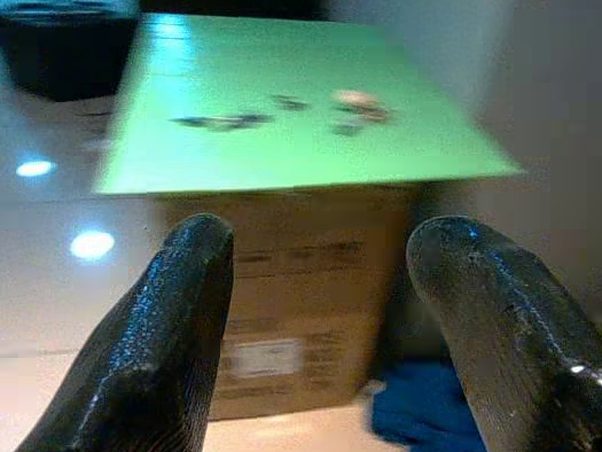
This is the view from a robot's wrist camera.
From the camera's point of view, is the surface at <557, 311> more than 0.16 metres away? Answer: No
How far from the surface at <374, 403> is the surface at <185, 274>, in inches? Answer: 34.0 inches
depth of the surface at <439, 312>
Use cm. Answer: 9.5 centimetres
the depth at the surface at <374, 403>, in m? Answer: 0.863 metres
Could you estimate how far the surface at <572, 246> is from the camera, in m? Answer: 0.812 metres
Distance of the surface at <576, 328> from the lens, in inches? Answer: 2.5 inches
